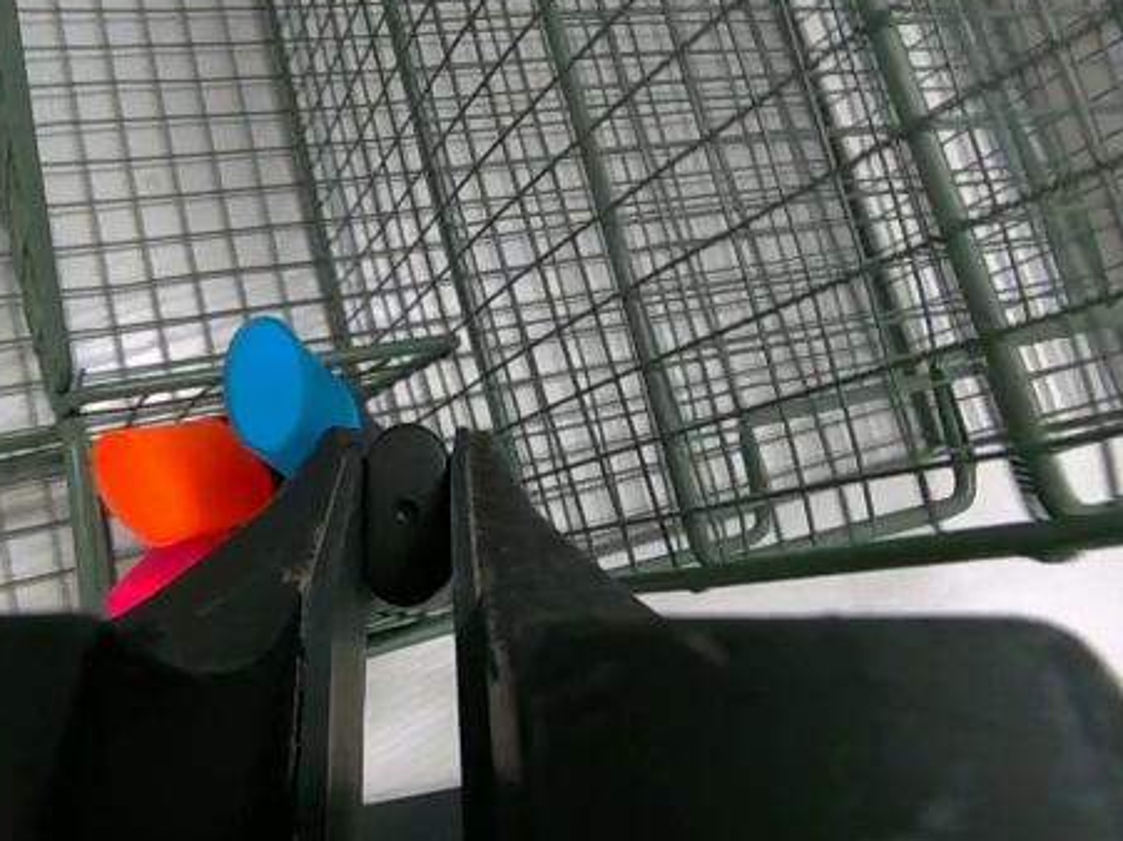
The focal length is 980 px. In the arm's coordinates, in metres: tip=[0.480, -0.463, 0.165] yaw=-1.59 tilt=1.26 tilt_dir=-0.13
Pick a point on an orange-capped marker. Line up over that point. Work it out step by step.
Orange-capped marker: pixel (183, 483)
Spot straight below the gripper: (267, 561)
Error right in the picture ~ -0.031 m
Error up in the picture ~ 0.001 m
Picture right, in the arm's axes = (cos(yaw), sin(yaw)) = (cos(-1.59), sin(-1.59)) = (-0.019, -1.000)
Picture up, in the arm's axes = (-sin(yaw), cos(yaw)) = (1.000, -0.019)
Move = error right * picture right + error up * picture up = -0.031 * (-0.019, -1.000) + 0.001 * (1.000, -0.019) = (0.002, 0.031) m
Goal = tip + move = (0.480, -0.463) + (0.002, 0.031) = (0.482, -0.432) m
Length of the move = sqrt(0.002**2 + 0.031**2) = 0.031 m
Lined up before moving (within 0.02 m)? 0.031 >= 0.02, so no
